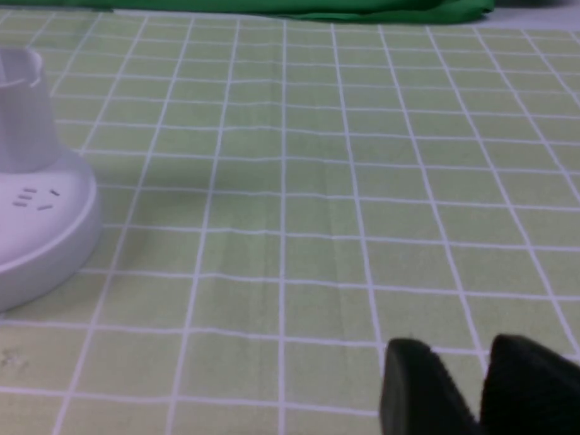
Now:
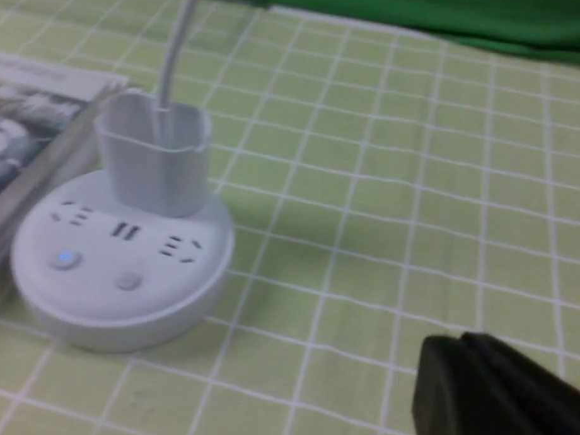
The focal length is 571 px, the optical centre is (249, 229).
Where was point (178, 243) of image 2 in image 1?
[33, 194]
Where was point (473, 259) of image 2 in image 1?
[346, 179]
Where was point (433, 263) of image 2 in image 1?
[309, 187]
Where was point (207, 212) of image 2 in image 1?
[64, 164]
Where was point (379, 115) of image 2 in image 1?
[236, 80]
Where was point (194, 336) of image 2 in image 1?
[67, 290]
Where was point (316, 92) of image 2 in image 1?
[170, 68]
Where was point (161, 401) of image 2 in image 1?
[34, 356]
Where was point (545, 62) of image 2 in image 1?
[380, 25]
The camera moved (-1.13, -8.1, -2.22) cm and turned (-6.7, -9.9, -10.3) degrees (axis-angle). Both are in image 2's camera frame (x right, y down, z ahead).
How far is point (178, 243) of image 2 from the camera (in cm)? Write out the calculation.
In image 1: (33, 194)
Lens distortion: small
With the camera's turn undone = (33, 194) rotated by (6.7, 9.9, 10.3) degrees = (152, 101)
Shift in y = 101 - 243 = -142 px
Pixels from centre = 101 - 229 = -128 px
Depth = (focal length * move down - pixels from centre * move ahead) / shift = (571 * (-8.1) - (-128) * (-2.22)) / (-142) = (-4625.1 - 284.16) / (-142) = -4909.26 / (-142) = 34.6 cm
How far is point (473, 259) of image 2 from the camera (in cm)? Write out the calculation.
In image 1: (346, 179)
Lens distortion: small
With the camera's turn undone = (346, 179) rotated by (6.7, 9.9, 10.3) degrees = (468, 136)
Shift in y = 136 - 259 = -123 px
Pixels from centre = 136 - 229 = -93 px
Depth = (focal length * move down - pixels from centre * move ahead) / shift = (571 * (-8.1) - (-93) * (-2.22)) / (-123) = (-4625.1 - 206.46) / (-123) = -4831.56 / (-123) = 39.3 cm
